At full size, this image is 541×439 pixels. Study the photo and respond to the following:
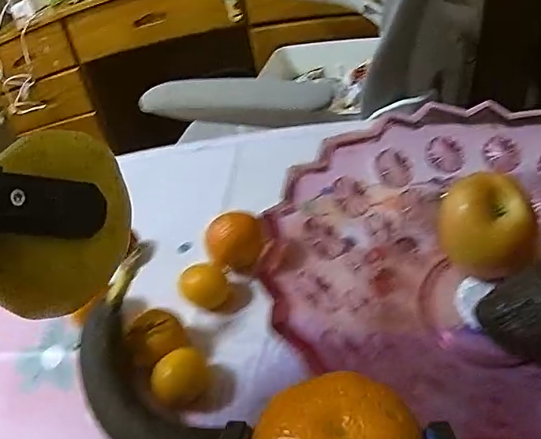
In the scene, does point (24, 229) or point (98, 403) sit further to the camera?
point (98, 403)

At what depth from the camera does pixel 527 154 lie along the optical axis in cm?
31.8

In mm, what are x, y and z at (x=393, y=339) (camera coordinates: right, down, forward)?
(69, 67, 260)

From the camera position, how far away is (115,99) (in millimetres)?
1430

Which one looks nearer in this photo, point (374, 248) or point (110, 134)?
point (374, 248)

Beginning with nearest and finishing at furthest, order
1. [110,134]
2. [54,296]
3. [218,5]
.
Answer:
1. [54,296]
2. [218,5]
3. [110,134]

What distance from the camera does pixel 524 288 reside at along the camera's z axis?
22.6cm

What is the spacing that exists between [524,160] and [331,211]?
15.2 cm

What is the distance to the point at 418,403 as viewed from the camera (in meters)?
0.200

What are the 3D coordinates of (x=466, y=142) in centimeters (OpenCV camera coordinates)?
(14.3, -6.2, 33.6)

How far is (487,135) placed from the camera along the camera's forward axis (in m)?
0.331

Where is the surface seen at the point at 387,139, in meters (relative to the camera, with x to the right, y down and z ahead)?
(0.082, -0.059, 0.337)

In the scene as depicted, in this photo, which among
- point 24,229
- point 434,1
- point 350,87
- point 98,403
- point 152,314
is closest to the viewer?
point 24,229

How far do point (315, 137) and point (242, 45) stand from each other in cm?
107.0

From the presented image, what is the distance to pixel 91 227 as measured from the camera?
0.507ft

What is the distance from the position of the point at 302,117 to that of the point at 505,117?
0.244m

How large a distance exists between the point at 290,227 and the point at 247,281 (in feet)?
0.263

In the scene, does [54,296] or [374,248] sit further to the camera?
[374,248]

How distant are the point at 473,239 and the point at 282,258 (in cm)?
11.3

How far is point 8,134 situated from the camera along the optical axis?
146.7 centimetres

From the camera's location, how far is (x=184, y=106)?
55.2 cm

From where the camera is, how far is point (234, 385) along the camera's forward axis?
278 mm

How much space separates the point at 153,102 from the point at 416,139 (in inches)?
13.63
